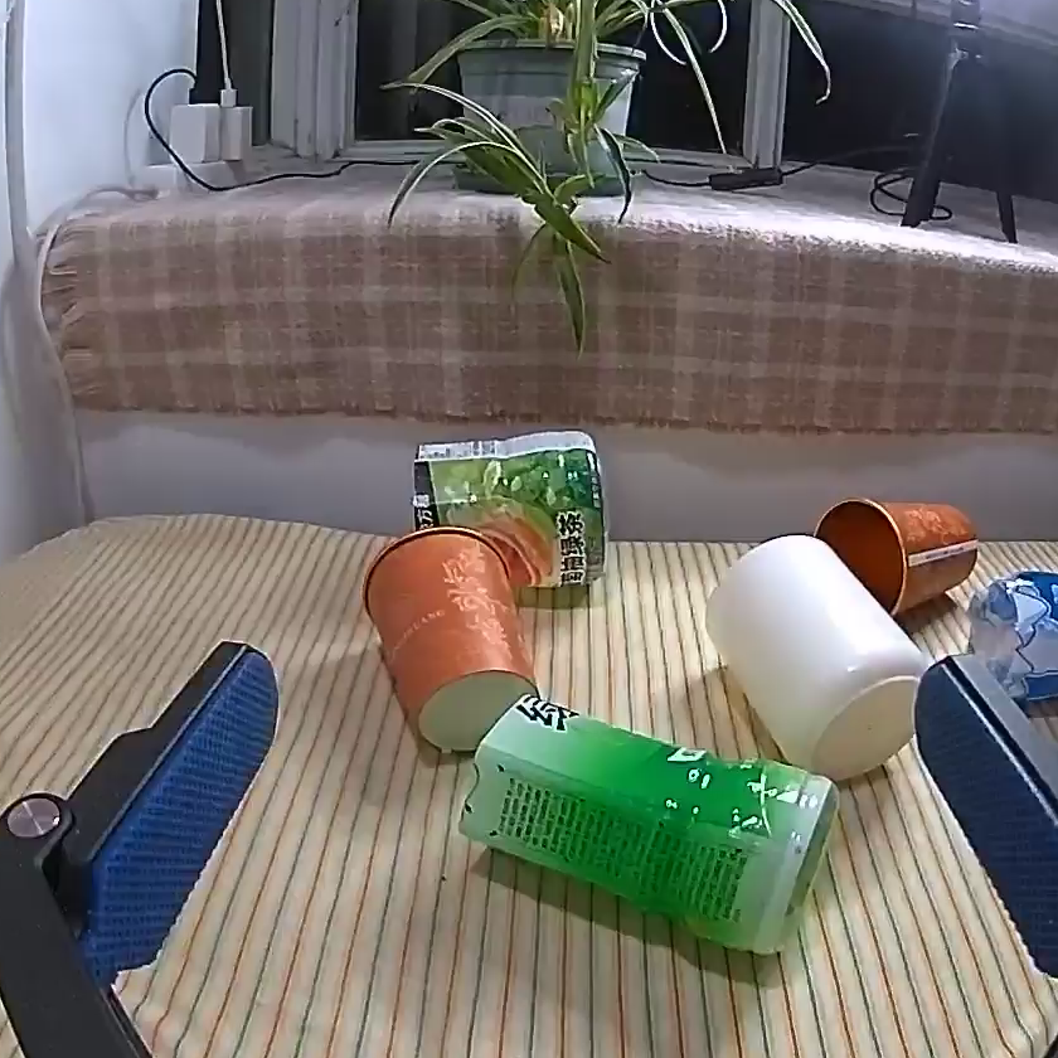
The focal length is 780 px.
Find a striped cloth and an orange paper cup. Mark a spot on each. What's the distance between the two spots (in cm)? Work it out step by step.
Striped cloth: at (736, 312), depth ≈ 46.4 cm
Orange paper cup: at (435, 592), depth ≈ 31.4 cm
Difference in the image plane ≈ 20.8 cm
Depth difference = 46.4 − 31.4 = 15.0 cm
Distance = √(difference in the image plane² + depth difference²) = √(20.8² + 15.0²) = 25.6 cm
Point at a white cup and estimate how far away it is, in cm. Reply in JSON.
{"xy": [820, 660], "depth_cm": 28.1}
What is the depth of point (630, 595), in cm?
42.3
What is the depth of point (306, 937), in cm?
21.1
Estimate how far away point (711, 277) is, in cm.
45.6
